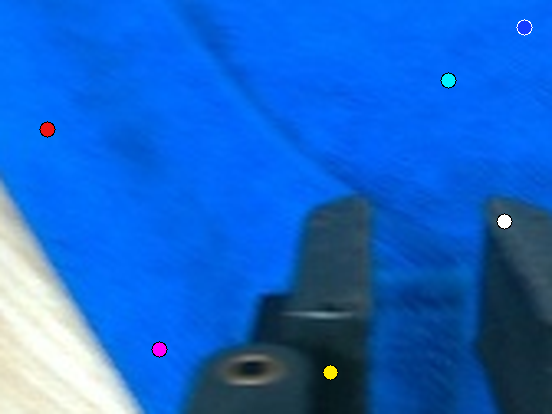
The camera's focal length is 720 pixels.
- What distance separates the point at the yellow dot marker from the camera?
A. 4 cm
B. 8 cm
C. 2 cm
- B
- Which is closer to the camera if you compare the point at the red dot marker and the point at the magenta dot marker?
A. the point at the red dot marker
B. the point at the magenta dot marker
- B
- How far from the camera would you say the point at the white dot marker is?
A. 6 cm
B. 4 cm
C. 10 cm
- C
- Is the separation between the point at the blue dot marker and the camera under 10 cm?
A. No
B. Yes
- A
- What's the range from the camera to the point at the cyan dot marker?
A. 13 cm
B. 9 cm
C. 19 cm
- C
